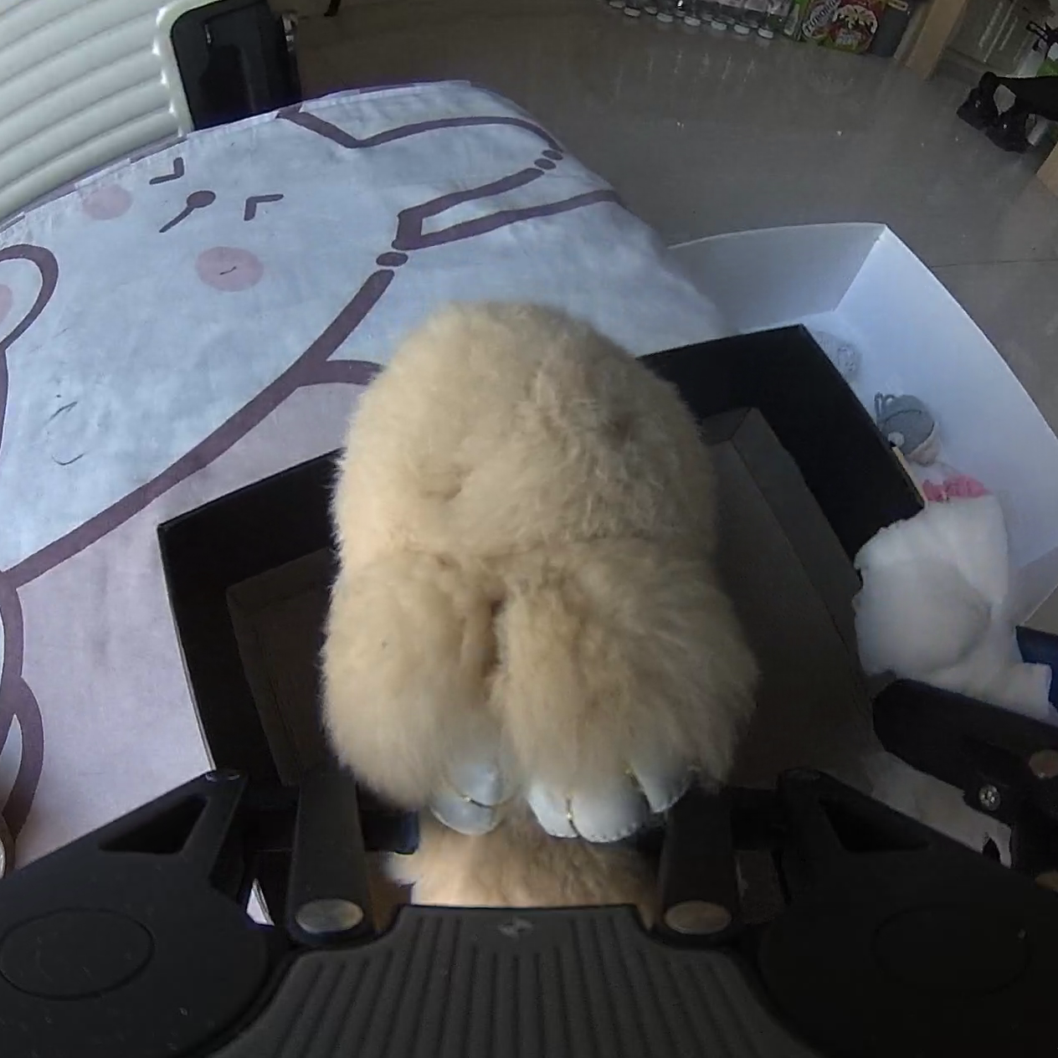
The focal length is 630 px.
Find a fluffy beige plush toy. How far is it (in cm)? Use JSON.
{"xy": [540, 659], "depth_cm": 8.5}
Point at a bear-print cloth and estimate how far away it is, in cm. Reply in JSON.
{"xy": [172, 331], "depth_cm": 24.0}
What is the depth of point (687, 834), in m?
0.08
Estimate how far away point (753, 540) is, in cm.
22.0
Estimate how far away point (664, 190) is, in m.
0.56
